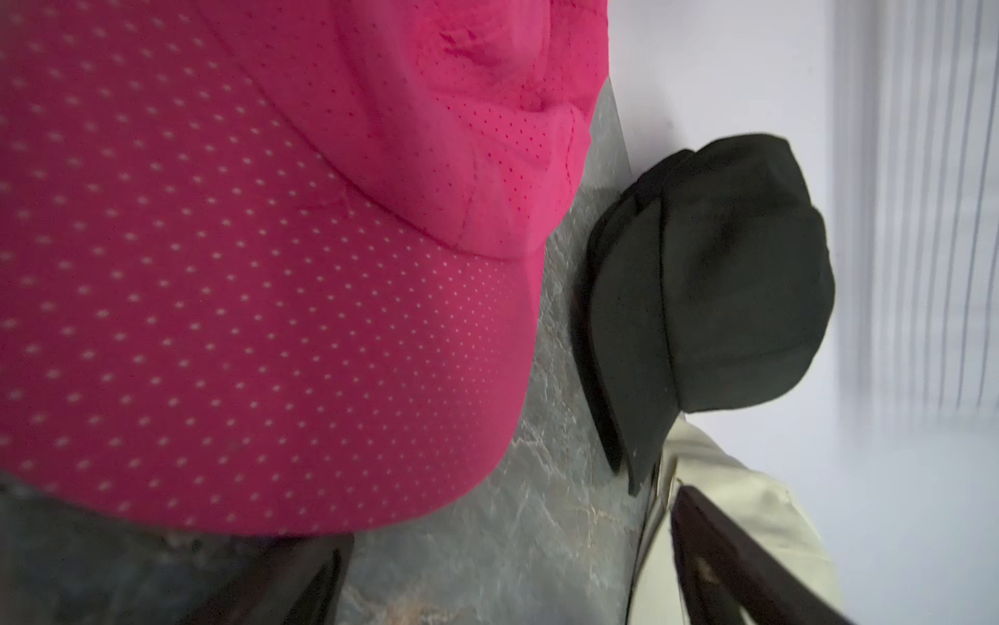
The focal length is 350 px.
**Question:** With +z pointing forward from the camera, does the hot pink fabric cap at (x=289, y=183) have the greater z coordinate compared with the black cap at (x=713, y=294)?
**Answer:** no

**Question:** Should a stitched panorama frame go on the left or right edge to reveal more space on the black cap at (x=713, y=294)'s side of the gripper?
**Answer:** right

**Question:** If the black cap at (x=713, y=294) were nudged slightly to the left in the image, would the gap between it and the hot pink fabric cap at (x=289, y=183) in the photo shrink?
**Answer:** yes

